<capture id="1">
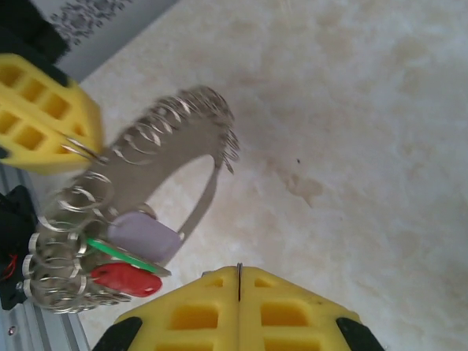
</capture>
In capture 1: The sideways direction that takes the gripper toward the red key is left.
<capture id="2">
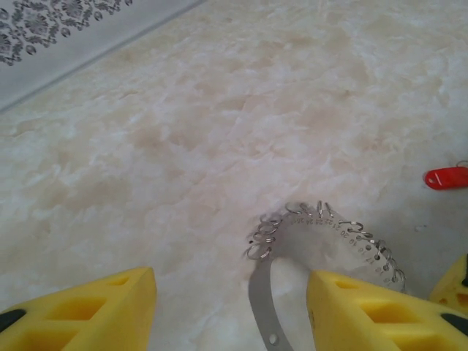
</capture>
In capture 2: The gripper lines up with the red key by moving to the right.
